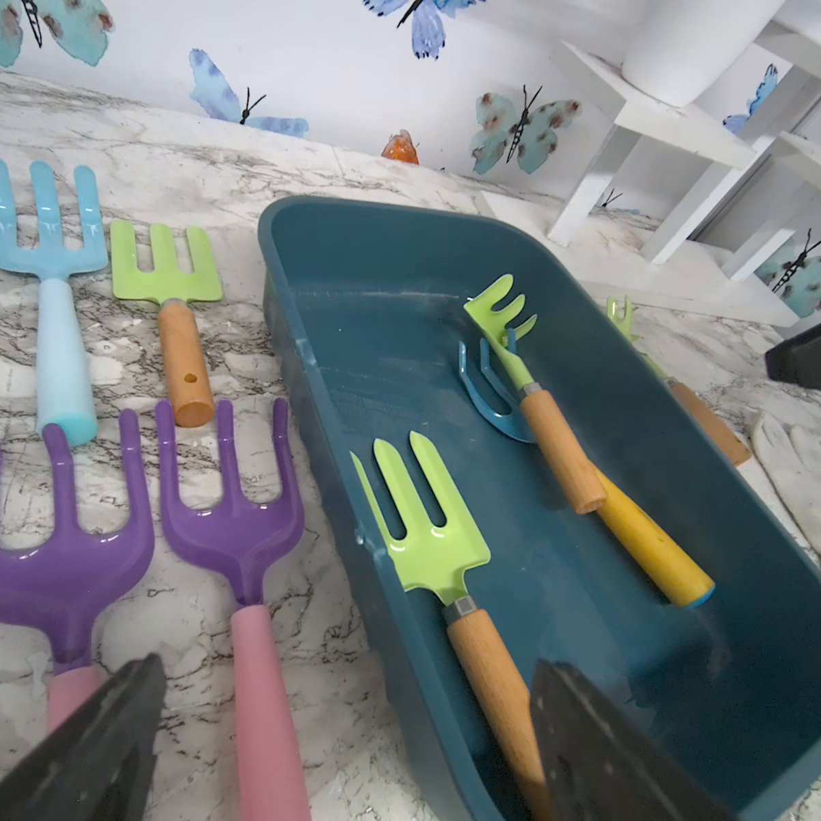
Suppose a lens blur is added that grows stronger with distance from the camera. Which of the wooden handle at x=564, y=454 or the pink handle at x=272, y=785 would be less blurred? the pink handle
After rotating the image 180 degrees, is the wooden handle at x=564, y=454 on the left or right of the pink handle at x=272, y=785? left
Nudge the pink handle at x=272, y=785 a little rightward in the picture: are the wooden handle at x=564, y=454 and the pink handle at x=272, y=785 then further apart or closer together? closer together
If the robot must leave behind whichever item appears nearer the bottom of the photo, which of the pink handle at x=272, y=785 or the wooden handle at x=564, y=454 does it take? the wooden handle
If an editor dragged the two together until they overlapped, respecting occlusion by depth, which of the pink handle at x=272, y=785 or the wooden handle at x=564, y=454 would stay fully visible? the pink handle
